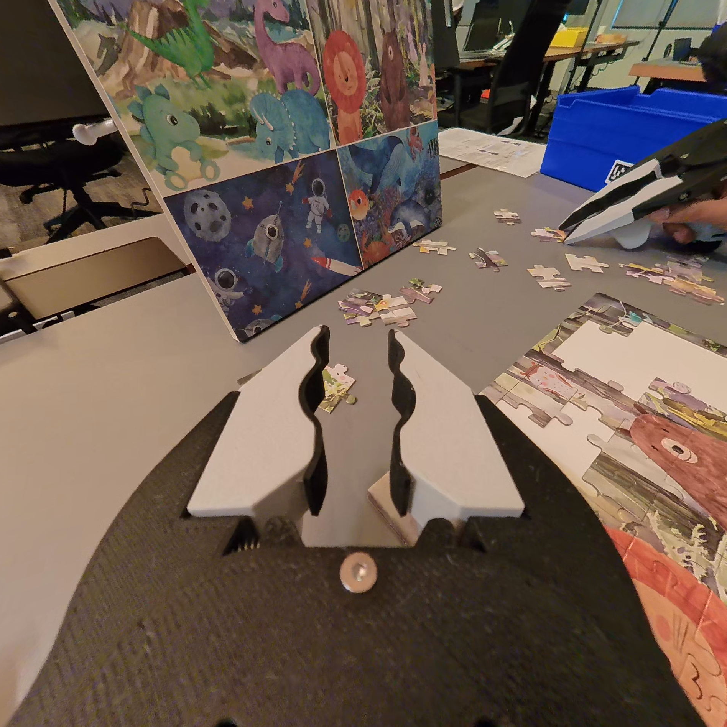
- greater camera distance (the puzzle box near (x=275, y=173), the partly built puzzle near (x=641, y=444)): puzzle box
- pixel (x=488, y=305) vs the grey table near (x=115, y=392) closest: grey table near (x=115, y=392)
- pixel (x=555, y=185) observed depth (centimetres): 50.2
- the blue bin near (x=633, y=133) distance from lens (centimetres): 40.9
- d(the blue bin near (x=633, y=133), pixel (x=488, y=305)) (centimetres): 36.7
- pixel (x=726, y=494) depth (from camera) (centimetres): 17.4
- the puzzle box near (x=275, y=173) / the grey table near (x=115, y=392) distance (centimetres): 20.0
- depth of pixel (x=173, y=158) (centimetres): 18.9
